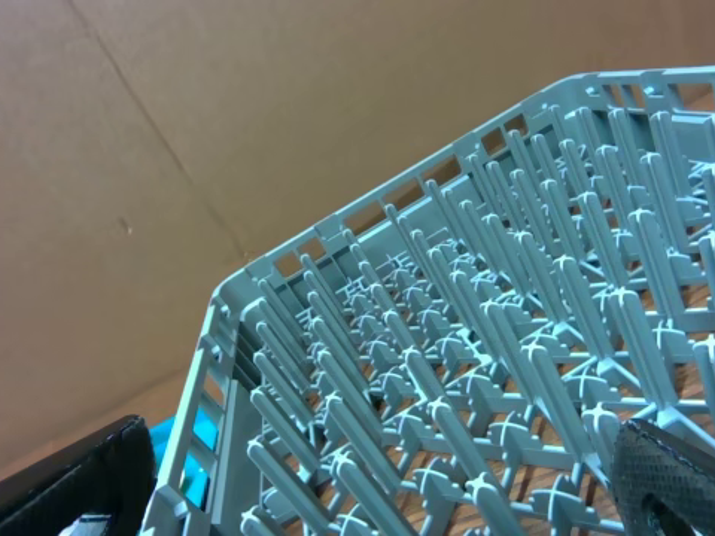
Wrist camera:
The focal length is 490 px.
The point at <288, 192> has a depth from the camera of 60 cm.
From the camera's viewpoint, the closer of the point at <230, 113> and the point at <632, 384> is the point at <632, 384>.
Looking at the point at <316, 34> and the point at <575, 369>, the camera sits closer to the point at <575, 369>.
